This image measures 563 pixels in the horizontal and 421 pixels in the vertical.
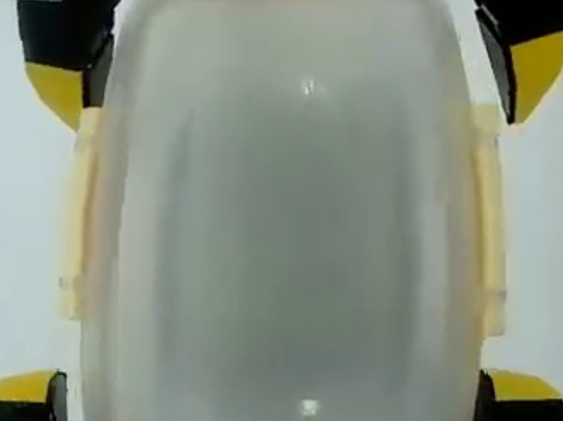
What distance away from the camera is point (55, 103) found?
0.096 metres

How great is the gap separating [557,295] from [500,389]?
99 mm

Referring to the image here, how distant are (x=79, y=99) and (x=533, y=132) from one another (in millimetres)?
205

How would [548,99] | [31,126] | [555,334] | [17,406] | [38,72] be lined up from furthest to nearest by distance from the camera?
[31,126] > [548,99] > [555,334] > [38,72] > [17,406]

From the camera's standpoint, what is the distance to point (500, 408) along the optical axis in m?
0.072

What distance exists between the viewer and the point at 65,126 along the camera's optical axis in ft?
0.587

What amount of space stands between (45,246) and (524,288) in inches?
9.82

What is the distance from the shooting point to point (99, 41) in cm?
8.3

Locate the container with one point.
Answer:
(282,242)

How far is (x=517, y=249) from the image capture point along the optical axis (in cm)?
14.7

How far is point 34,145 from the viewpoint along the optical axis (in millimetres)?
180

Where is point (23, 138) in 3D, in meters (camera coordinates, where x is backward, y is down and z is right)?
(-0.182, -0.044, -0.162)

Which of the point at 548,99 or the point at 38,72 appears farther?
the point at 548,99

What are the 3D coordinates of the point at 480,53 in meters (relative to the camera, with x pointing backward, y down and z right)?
(-0.165, -0.087, 0.110)

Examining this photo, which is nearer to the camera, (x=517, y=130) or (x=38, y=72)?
(x=38, y=72)

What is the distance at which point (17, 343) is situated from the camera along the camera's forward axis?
16.1 centimetres

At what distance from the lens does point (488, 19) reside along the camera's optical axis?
0.074m
